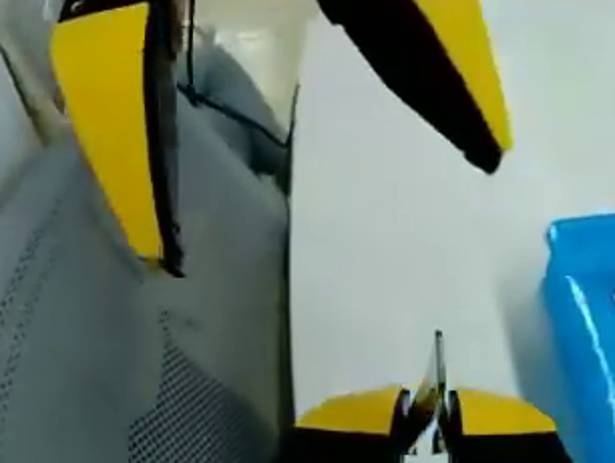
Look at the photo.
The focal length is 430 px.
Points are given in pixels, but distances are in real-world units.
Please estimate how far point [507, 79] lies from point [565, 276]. Point [507, 79] and point [565, 276] sit about 0.289 m from each other.
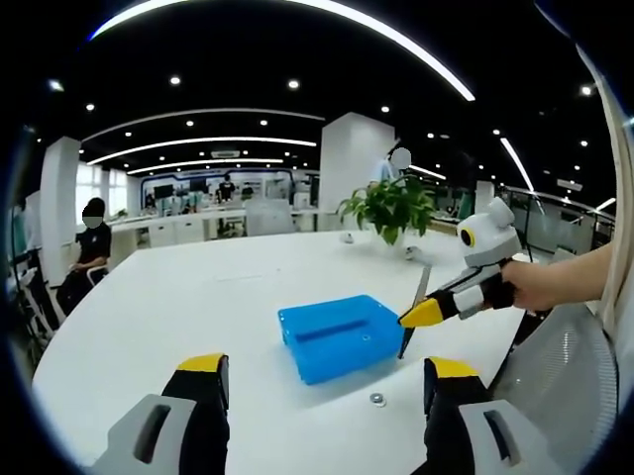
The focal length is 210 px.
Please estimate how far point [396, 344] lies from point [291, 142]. Point [396, 344] and point [291, 142] sit about 5.034 m from each other.
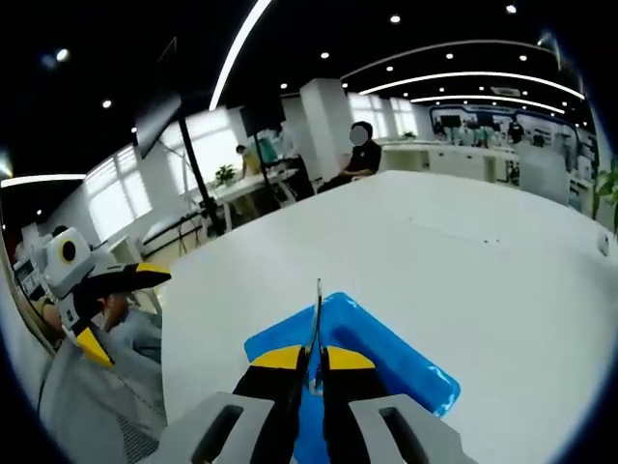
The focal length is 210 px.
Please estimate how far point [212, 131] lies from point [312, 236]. Point [212, 131] and point [312, 236] sit about 4.042 m from each other.
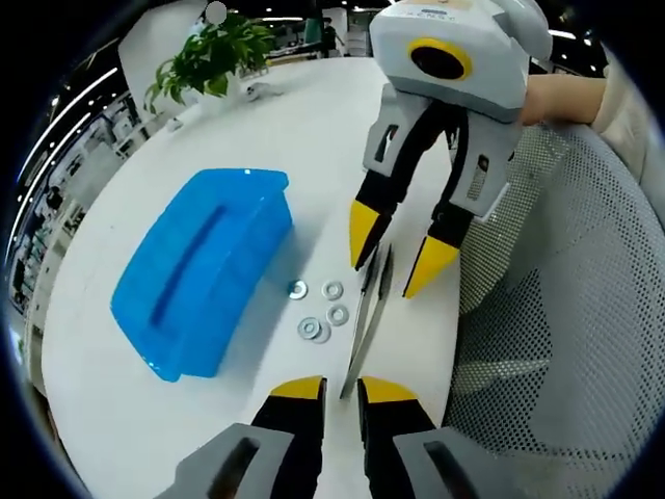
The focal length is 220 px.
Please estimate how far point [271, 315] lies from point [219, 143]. Point [271, 315] and point [219, 143] sit about 0.364 m from each other.
